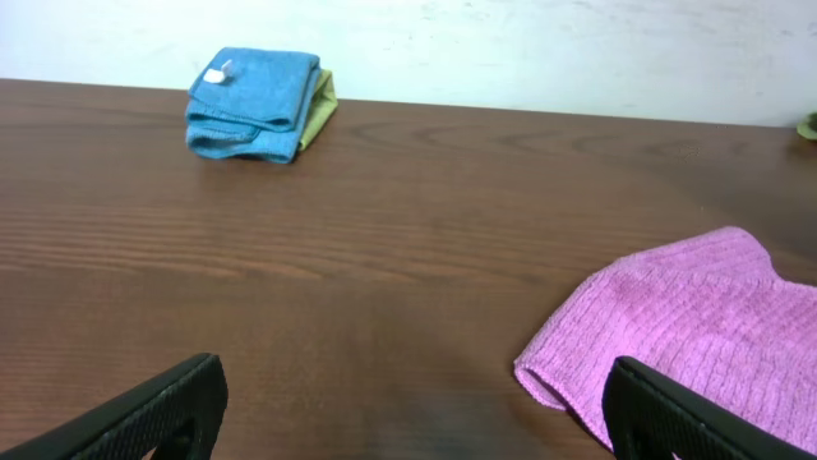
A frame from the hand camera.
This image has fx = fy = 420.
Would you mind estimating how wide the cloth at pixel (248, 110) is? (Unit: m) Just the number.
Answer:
0.118
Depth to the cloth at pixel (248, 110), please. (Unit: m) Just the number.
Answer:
0.434
